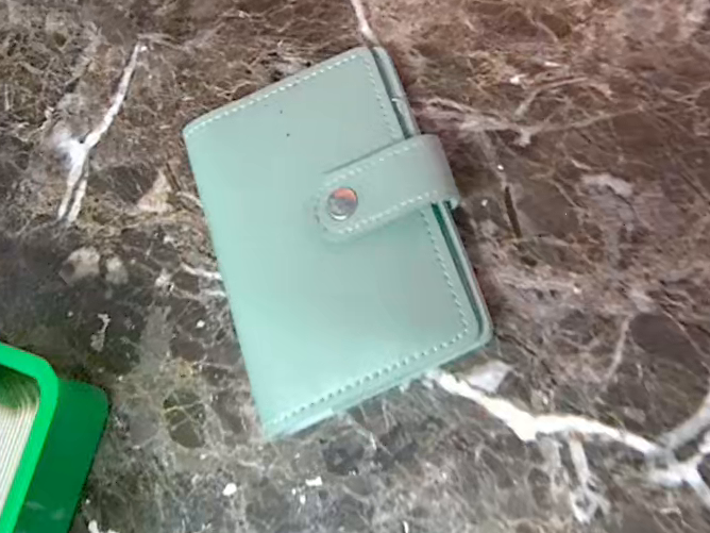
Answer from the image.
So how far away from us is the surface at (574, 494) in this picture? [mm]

213 millimetres

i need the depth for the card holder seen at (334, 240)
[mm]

235 millimetres

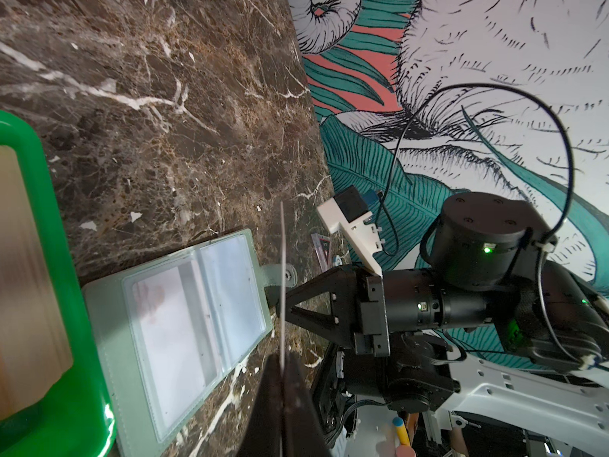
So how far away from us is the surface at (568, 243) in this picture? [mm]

541 millimetres

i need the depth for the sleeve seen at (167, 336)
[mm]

163 millimetres

